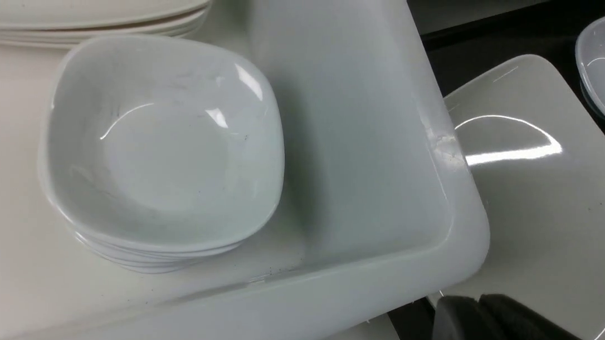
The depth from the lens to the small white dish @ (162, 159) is 28cm.
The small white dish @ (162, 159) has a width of 12cm.
